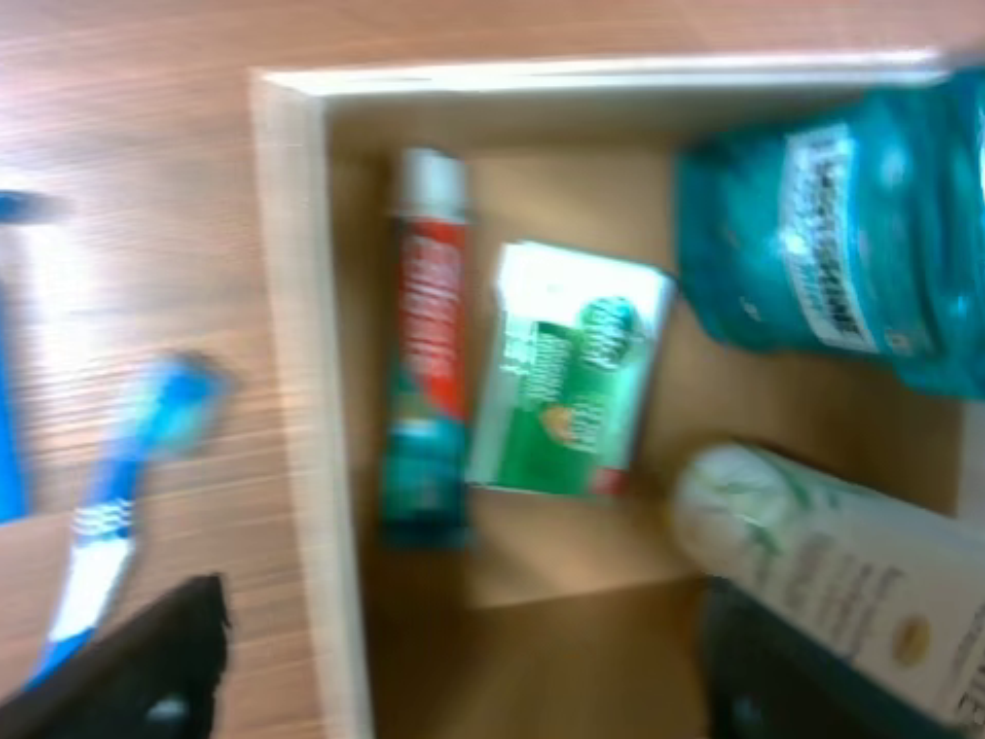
If the blue bottle located at column 901, row 225 gets towed away from the middle of the image, which side goes first, right or left?
A. right
B. left
-> A. right
If the image were flipped horizontally, which would be further left, the green soap pack or the toothpaste tube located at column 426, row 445?
A. the toothpaste tube
B. the green soap pack
-> B. the green soap pack
Suppose the lens is sharp at the distance of the blue bottle located at column 901, row 225. Is the toothpaste tube blurry from being behind the focus or in front of the focus?
A. in front of the focus
B. behind the focus
-> B. behind the focus
If the blue bottle located at column 901, row 225 is to end up where the green soap pack is now, must it go left or right in the camera view?
A. right
B. left
-> B. left
